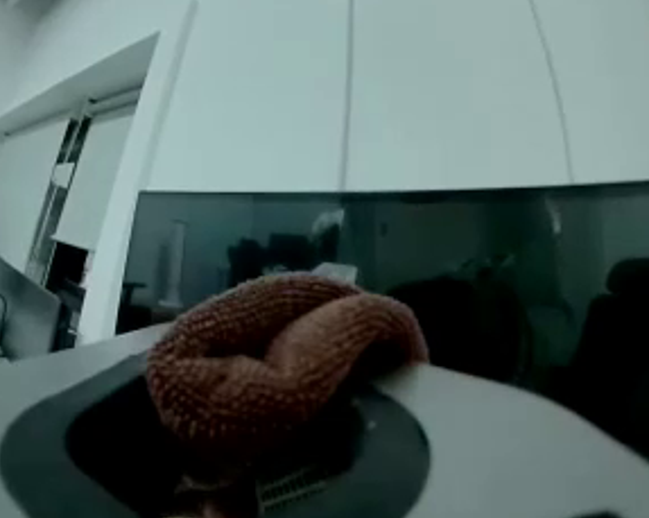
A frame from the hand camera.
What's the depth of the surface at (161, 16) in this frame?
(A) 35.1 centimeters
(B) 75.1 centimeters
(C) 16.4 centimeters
B
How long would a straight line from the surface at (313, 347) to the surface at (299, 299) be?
1.2 centimeters.
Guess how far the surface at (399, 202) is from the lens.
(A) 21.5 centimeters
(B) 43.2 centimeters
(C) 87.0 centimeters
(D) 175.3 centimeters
A
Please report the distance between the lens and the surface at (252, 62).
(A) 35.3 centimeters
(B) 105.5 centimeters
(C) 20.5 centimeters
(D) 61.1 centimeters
D
